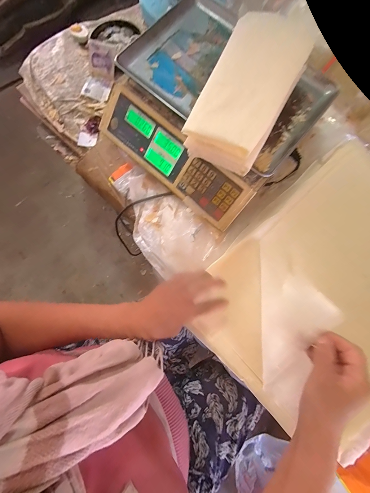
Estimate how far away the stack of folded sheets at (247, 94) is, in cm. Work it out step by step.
Edges: (285, 17), (210, 163)
True span ~ 25.2 cm
Apparent span = sqrt((285 - 210)**2 + (163 - 17)**2) = 164 px
Focal length ~ 230 px
Depth = focal length * true span / apparent span = 230 * 25.2 / 164 = 35.3 cm
